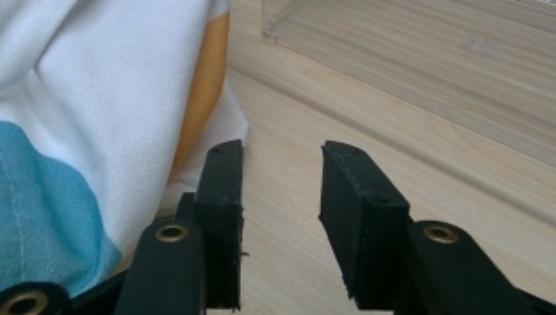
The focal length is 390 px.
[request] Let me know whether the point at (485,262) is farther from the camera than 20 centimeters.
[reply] no
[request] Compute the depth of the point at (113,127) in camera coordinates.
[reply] ~13.5 centimeters
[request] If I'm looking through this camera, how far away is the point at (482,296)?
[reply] ~5.8 centimeters
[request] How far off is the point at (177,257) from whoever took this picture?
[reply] ~6.4 centimeters
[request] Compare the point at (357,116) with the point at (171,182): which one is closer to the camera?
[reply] the point at (171,182)
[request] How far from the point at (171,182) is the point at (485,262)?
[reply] ~13.2 centimeters
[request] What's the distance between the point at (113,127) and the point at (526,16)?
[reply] ~29.7 centimeters
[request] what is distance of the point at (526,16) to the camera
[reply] ~28.8 centimeters
